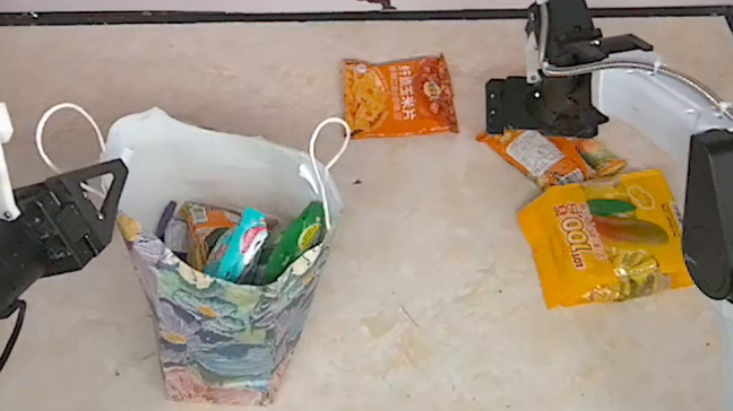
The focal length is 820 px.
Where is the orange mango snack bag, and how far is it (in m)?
(206, 224), 0.905 m
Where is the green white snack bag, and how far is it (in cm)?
(307, 229), 77.2 cm
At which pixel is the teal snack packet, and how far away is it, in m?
(246, 252), 0.739 m
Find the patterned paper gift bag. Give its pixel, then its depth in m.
(229, 238), 0.738 m
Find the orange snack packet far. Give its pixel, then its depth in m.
(410, 96), 1.108 m
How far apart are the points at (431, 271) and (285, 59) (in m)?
0.382
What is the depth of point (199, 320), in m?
0.722
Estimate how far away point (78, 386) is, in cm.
89.3
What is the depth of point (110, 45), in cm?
120.6
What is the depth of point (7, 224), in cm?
59.8
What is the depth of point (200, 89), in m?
1.151
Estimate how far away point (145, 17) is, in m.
1.267
